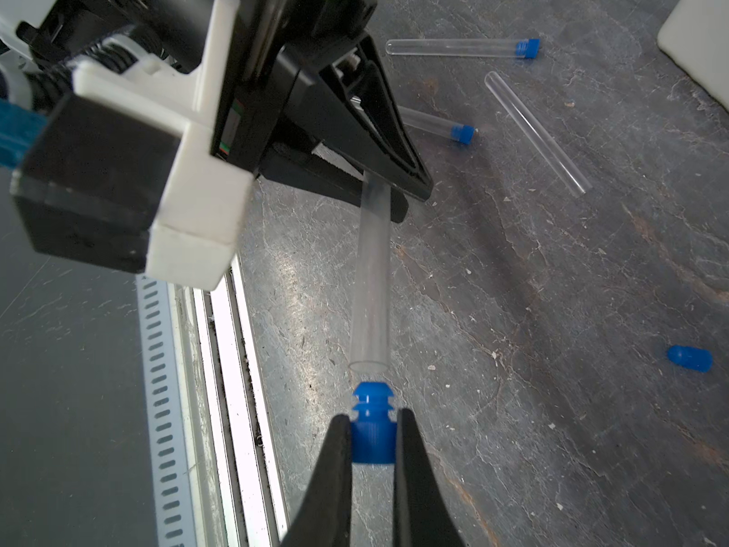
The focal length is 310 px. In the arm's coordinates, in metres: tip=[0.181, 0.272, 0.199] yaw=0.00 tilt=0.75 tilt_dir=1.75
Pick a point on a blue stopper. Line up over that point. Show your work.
Blue stopper: at (372, 428)
Where the gripper would land: (366, 439)
Gap right in the image ≈ 0.003 m
Gap up in the image ≈ 0.005 m
Image right, in the arm's axes = (cos(yaw), sin(yaw)) = (cos(0.00), sin(0.00)) = (1.000, 0.000)
Image up, in the arm's axes = (-sin(yaw), cos(yaw)) = (0.000, 1.000)
Move = gap right * image right + gap up * image up = 0.003 * (1.000, 0.000) + 0.005 * (0.000, 1.000) = (0.003, 0.005) m
Goal = tip + move = (0.181, 0.272) + (0.003, 0.005) = (0.184, 0.277) m
Distance to move = sqrt(0.003^2 + 0.005^2) = 0.006 m
Already lined up (within 0.02 m)? 0.006 < 0.02, so yes
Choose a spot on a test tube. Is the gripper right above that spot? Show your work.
Test tube: at (476, 46)
Where the gripper would land: (366, 439)
Gap right in the image ≈ 0.092 m
Gap up in the image ≈ 0.333 m
Image right, in the arm's axes = (cos(yaw), sin(yaw)) = (cos(0.00), sin(0.00)) = (1.000, 0.000)
Image up, in the arm's axes = (-sin(yaw), cos(yaw)) = (0.000, 1.000)
Move = gap right * image right + gap up * image up = 0.092 * (1.000, 0.000) + 0.333 * (0.000, 1.000) = (0.092, 0.333) m
Goal = tip + move = (0.181, 0.272) + (0.092, 0.333) = (0.273, 0.605) m
Distance to move = sqrt(0.092^2 + 0.333^2) = 0.345 m
Lined up (within 0.02 m)? 0.345 >= 0.02, so no
